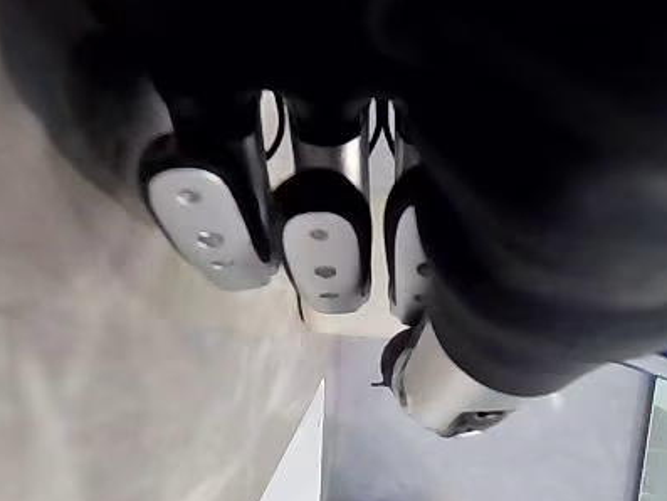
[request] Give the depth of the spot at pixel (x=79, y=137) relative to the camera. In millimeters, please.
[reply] Looks like 88mm.
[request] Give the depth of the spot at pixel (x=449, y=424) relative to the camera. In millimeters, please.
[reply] Looks like 102mm.
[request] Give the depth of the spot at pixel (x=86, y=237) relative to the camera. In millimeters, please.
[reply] Looks like 91mm.
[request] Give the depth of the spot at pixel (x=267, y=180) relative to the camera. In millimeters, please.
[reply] Looks like 100mm.
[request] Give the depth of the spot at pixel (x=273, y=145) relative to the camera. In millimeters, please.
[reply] Looks like 172mm.
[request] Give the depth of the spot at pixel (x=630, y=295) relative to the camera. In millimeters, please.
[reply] Looks like 61mm.
